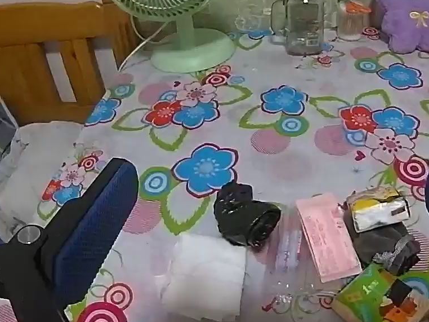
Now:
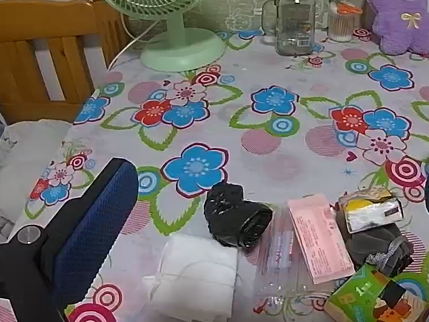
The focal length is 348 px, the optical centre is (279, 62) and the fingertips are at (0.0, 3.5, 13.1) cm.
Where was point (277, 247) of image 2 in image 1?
[285, 247]
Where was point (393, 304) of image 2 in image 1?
[399, 302]
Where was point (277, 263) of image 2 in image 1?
[285, 262]
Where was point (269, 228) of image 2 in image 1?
[277, 227]
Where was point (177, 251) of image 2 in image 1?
[186, 251]
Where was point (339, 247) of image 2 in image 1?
[346, 246]
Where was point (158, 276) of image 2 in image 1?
[168, 275]
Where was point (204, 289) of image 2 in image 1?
[212, 287]
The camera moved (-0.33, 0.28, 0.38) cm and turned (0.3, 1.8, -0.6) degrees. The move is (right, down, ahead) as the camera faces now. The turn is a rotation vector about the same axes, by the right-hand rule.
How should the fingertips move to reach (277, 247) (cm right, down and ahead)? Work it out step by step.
Match in image 1: (285, 247)
Lens distortion: too large to triangulate
Estimated depth ≈ 29.3 cm
Right of the camera ≈ -0.2 cm
Down from the camera ≈ 17.4 cm
From the fingertips = (right, down, depth) − fingertips = (-0.2, 17.4, 29.3) − (0.0, 3.5, 13.1) = (-0.2, 13.9, 16.2) cm
If I closed now, would that point be between the fingertips? no
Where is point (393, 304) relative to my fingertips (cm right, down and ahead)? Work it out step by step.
Match in image 1: (399, 302)
Lens distortion: too large to triangulate
Estimated depth ≈ 22.6 cm
Right of the camera ≈ 9.5 cm
Down from the camera ≈ 20.1 cm
From the fingertips = (right, down, depth) − fingertips = (9.5, 20.1, 22.6) − (0.0, 3.5, 13.1) = (9.5, 16.6, 9.5) cm
If I closed now, would that point be between the fingertips? no
